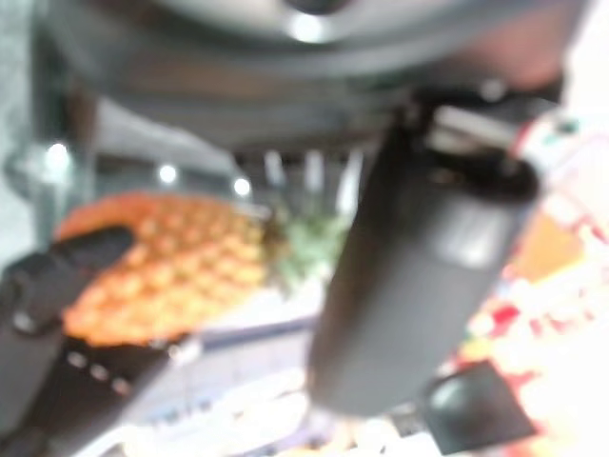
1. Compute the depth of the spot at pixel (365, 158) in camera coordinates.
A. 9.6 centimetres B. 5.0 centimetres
A
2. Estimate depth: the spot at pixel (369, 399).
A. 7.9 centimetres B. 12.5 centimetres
A
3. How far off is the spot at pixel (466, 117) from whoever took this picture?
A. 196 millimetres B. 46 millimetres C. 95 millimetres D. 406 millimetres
B
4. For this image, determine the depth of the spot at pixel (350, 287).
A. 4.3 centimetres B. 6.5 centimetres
B
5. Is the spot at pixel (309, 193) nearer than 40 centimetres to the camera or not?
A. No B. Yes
B
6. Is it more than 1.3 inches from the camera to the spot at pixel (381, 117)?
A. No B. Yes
B
